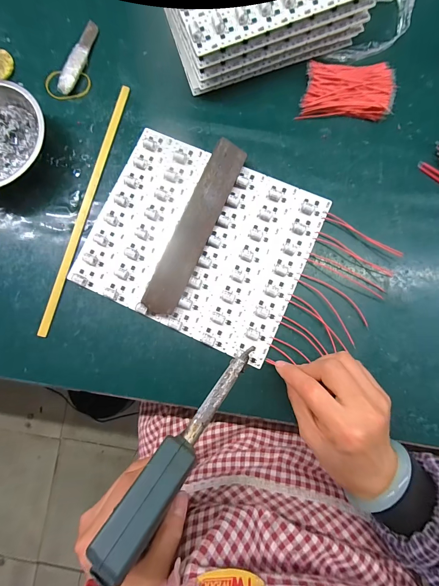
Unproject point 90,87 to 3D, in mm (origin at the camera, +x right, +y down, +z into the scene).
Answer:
(-164, -261, 359)

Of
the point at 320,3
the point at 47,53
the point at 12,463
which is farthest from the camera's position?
the point at 12,463

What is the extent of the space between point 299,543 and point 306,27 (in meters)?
0.51

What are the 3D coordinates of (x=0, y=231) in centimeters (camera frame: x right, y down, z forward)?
(-25.8, -7.2, 33.2)

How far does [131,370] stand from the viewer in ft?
1.01

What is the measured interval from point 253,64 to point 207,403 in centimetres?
37.2

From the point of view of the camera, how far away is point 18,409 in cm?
100.1

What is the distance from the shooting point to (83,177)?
0.34 meters

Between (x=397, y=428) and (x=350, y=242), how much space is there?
198mm

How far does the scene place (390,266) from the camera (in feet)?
1.02

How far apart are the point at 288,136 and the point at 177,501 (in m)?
0.39

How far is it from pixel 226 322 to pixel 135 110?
285 millimetres

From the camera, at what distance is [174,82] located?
13.79 inches

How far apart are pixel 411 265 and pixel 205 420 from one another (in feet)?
0.89

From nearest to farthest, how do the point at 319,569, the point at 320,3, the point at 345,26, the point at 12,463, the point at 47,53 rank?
the point at 319,569
the point at 320,3
the point at 345,26
the point at 47,53
the point at 12,463

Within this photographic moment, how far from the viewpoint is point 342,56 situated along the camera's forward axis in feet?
1.13

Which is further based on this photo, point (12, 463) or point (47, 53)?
point (12, 463)

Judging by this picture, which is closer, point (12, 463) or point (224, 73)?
point (224, 73)

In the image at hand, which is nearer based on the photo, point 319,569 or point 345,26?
point 319,569

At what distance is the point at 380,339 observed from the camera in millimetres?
298

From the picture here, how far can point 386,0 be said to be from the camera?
342 millimetres

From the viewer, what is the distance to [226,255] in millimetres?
318

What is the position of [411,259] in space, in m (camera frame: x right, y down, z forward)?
(0.212, -0.037, 0.311)
